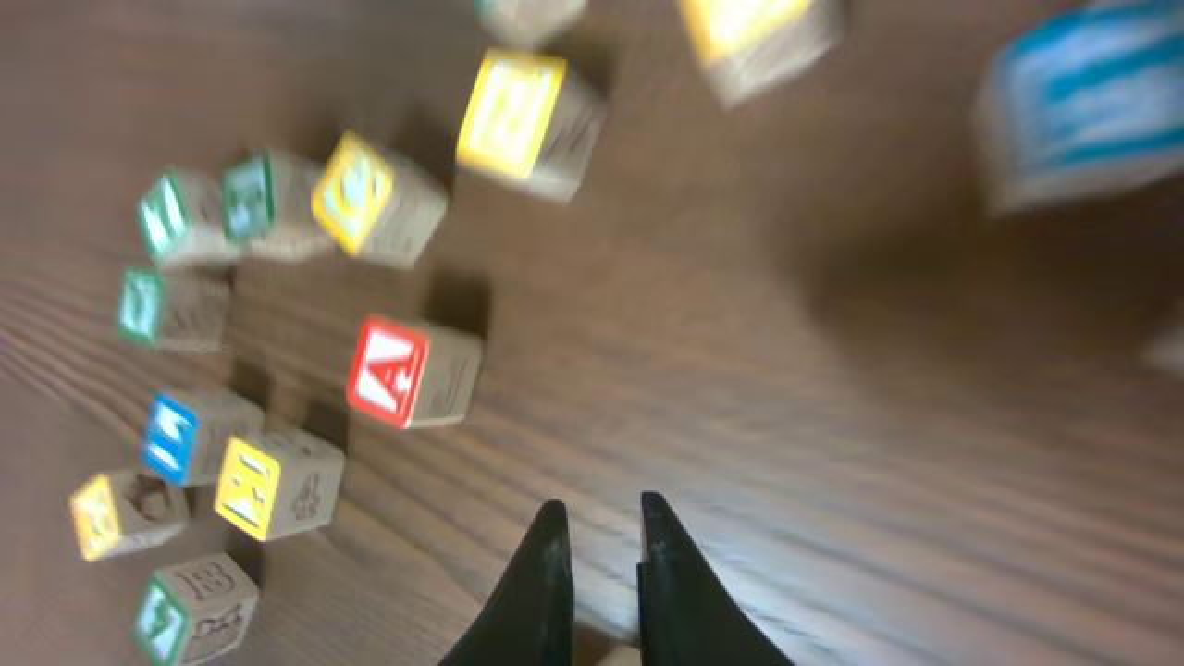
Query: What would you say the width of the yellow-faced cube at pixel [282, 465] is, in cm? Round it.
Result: 4 cm
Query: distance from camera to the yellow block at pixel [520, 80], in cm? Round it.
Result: 18 cm
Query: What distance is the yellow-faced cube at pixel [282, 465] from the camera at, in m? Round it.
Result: 0.21 m
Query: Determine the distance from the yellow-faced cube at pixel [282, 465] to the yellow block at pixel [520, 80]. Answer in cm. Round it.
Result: 16 cm
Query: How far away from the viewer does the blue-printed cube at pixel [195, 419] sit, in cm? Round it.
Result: 24 cm
